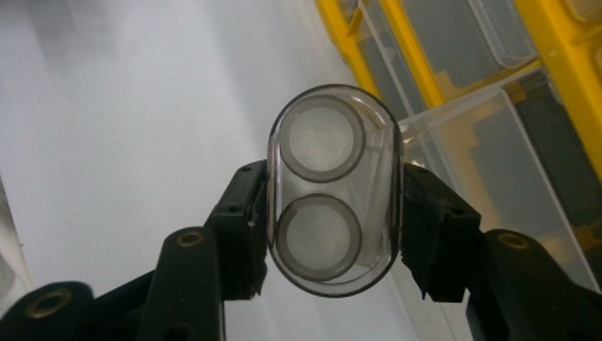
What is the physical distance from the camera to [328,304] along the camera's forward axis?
0.312m

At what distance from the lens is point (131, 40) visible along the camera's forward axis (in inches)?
13.01

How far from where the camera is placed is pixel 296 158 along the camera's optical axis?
0.261ft

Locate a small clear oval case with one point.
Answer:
(331, 188)

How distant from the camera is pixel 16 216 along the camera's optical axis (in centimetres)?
30.2

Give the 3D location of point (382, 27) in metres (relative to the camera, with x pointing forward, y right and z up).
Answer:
(0.238, 0.064, 0.110)

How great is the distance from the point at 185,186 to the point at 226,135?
67 millimetres

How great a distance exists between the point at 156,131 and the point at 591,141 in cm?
33.4

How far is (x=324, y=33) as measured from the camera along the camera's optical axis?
0.346m

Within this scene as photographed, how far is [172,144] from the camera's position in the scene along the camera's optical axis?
0.320m

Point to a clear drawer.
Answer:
(490, 149)

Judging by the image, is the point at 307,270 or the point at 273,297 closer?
the point at 307,270

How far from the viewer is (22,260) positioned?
0.298 m

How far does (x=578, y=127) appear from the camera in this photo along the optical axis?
5.07 inches

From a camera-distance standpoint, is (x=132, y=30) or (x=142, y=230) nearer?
(x=142, y=230)

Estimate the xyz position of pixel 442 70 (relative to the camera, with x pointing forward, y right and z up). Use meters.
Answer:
(0.208, 0.096, 0.068)

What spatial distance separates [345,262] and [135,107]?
319 millimetres

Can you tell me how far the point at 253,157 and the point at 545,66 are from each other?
0.818 feet

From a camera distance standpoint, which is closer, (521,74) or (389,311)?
(521,74)
